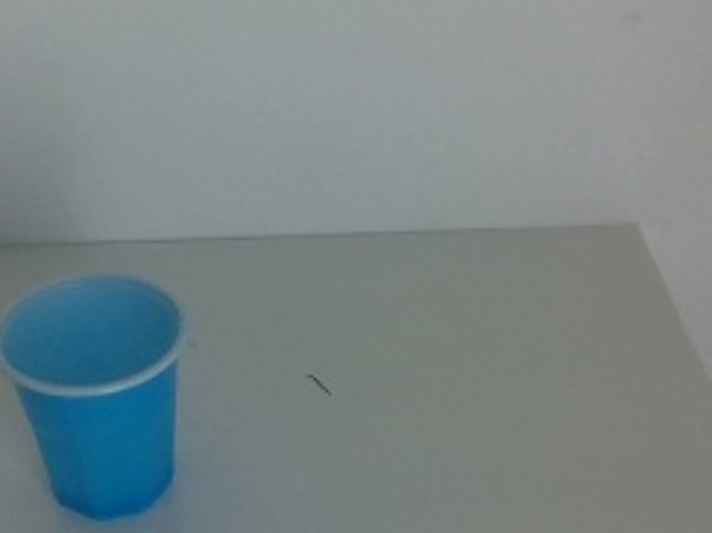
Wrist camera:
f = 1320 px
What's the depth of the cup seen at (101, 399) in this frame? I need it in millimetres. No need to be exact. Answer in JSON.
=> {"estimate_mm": 460}
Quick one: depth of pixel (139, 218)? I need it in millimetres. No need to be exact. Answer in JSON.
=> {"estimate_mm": 673}
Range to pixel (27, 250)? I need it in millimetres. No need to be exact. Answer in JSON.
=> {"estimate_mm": 670}
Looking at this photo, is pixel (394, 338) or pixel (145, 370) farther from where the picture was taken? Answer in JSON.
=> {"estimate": "pixel (394, 338)"}
